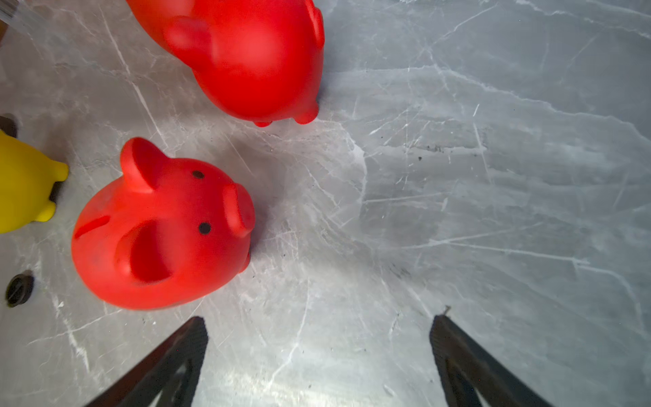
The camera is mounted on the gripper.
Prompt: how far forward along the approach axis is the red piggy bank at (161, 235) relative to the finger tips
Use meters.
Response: 0.05 m

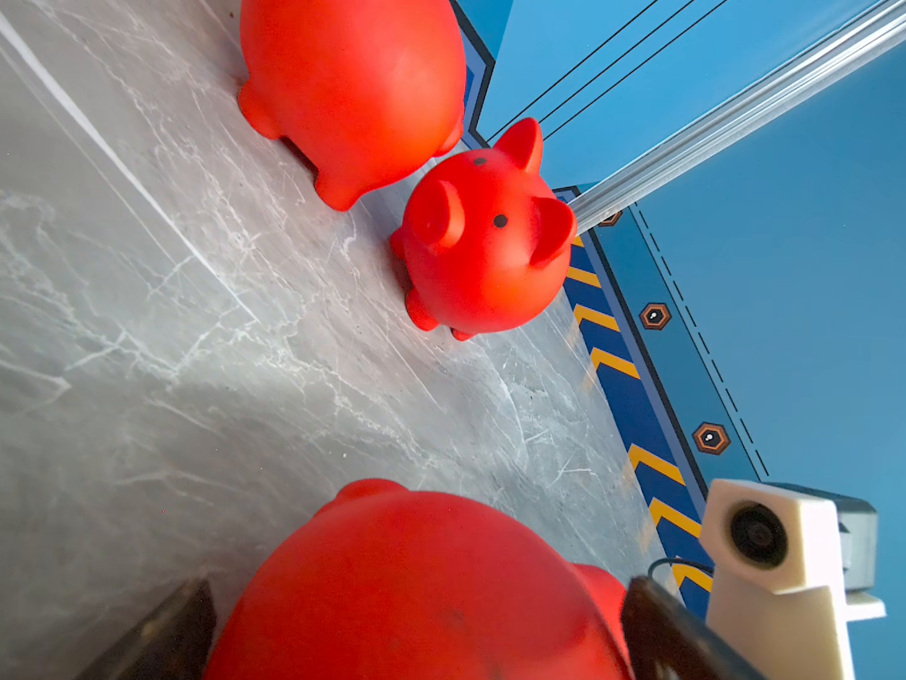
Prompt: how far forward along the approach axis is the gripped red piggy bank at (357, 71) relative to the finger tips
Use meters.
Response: 0.16 m

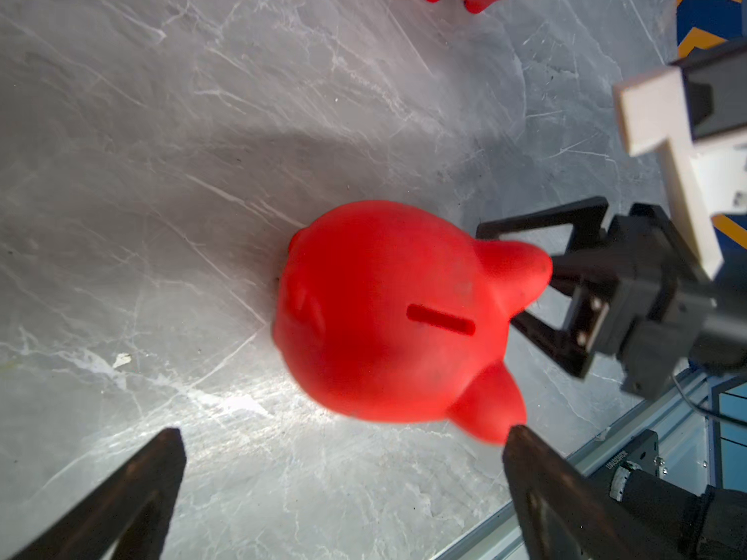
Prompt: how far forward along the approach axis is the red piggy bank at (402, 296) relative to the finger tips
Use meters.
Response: 0.04 m

